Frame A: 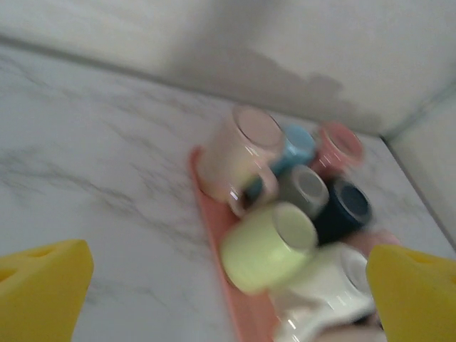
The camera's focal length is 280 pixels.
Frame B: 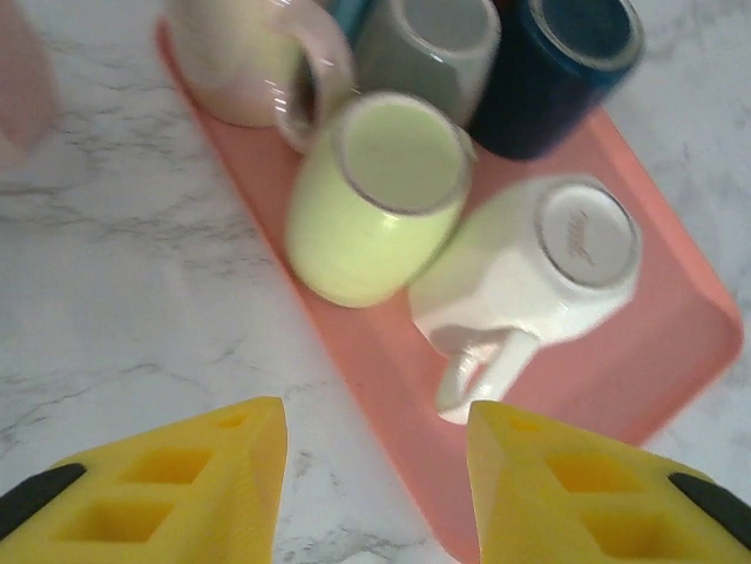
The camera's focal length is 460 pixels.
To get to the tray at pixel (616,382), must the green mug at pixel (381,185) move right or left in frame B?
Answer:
right
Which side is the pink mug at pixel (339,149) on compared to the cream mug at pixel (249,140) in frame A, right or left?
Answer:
right
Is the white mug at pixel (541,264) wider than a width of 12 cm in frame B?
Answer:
No
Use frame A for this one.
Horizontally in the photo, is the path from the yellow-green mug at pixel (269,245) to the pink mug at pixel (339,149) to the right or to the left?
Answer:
right
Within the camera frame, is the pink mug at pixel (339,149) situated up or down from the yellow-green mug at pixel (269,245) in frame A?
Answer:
up
